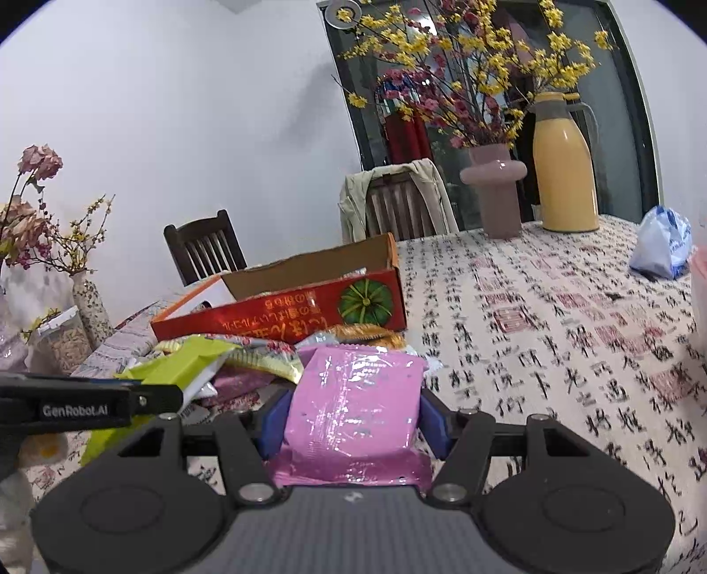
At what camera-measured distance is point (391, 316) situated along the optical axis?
341mm

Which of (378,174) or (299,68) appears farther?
(299,68)

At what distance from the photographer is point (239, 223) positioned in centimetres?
149.9

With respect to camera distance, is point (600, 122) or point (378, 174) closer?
point (378, 174)

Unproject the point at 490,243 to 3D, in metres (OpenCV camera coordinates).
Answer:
(0.264, -0.145, 0.593)

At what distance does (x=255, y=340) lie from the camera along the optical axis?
28.8 centimetres

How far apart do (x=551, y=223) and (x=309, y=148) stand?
66.53 inches

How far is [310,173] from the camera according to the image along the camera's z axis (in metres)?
1.914

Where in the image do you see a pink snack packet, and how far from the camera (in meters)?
(354, 406), 0.124 meters

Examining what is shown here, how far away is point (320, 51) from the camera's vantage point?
1.636 m

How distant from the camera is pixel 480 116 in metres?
0.541

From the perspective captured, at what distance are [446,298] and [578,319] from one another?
6.61 inches

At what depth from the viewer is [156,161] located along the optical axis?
0.950m

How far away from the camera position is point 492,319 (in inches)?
12.62

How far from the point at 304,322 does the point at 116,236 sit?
2.726ft

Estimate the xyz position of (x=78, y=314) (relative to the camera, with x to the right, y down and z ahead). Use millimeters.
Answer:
(-590, -8, 517)

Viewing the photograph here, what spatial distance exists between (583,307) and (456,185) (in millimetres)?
2063

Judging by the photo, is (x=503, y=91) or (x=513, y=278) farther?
(x=503, y=91)
